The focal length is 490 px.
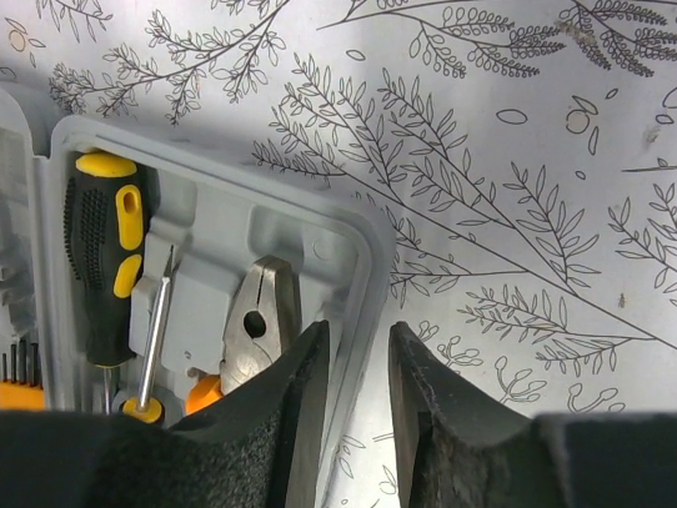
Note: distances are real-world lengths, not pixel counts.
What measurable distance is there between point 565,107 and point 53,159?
16.1cm

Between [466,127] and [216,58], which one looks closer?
[466,127]

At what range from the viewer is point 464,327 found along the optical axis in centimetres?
15.5

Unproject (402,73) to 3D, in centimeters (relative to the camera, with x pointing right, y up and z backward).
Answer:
(1.8, 5.1, -13.8)

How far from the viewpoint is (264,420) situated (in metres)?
0.07

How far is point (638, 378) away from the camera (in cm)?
13.9

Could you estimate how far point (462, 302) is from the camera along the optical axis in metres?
0.15

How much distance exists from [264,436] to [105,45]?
0.16 m

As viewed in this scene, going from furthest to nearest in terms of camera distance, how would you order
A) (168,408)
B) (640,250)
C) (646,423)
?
(168,408) > (640,250) > (646,423)

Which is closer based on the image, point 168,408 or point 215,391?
point 215,391

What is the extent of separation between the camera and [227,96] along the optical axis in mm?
162

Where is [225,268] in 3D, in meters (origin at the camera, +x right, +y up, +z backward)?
(-0.037, -0.005, -0.163)

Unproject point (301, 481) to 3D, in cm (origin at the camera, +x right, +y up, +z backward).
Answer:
(-0.6, -3.9, -8.2)

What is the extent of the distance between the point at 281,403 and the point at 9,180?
0.18 meters

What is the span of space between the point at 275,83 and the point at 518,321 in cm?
10.5

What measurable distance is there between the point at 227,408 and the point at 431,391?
36 millimetres

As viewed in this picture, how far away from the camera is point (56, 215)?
177mm

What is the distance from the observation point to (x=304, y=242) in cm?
16.0

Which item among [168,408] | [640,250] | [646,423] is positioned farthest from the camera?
[168,408]

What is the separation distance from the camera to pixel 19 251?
0.21 metres

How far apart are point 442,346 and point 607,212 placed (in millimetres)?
65

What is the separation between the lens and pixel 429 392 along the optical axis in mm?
88

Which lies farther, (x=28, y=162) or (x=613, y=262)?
(x=28, y=162)
